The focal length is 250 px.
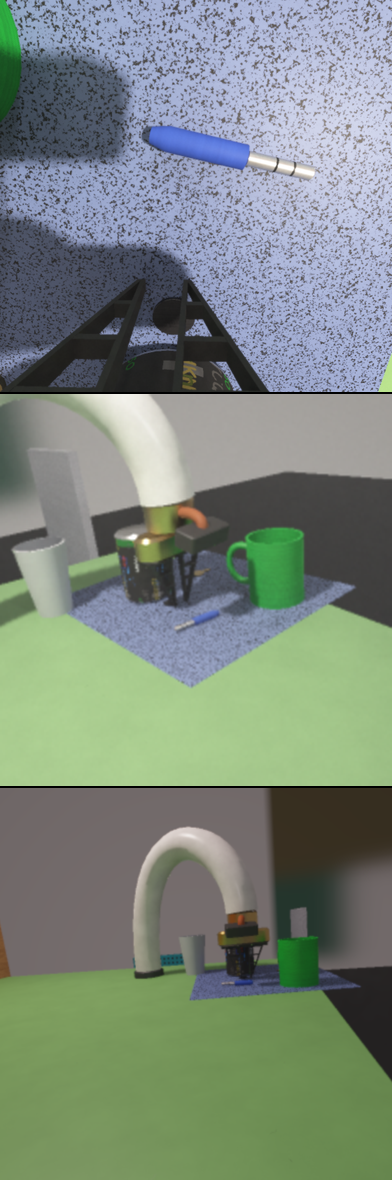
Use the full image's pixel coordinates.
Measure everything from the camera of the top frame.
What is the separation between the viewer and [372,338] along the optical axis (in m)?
0.133

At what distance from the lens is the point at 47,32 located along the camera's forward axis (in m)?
0.097

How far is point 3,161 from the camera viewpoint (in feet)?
0.359

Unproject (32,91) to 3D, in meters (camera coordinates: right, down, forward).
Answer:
(-0.068, -0.044, 0.102)

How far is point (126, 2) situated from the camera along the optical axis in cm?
9.4

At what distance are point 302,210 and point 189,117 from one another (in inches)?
2.64

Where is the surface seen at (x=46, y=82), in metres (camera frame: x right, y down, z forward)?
(-0.062, -0.047, 0.101)

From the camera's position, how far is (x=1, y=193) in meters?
0.113

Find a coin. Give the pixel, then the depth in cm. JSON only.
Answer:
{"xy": [169, 315], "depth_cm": 12.8}

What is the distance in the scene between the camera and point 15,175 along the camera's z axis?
0.365 ft

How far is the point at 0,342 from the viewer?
0.135 metres

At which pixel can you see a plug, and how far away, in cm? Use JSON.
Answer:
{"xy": [222, 151], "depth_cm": 9.7}

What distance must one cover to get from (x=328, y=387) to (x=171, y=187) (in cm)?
14.8

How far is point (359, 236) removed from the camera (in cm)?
11.8
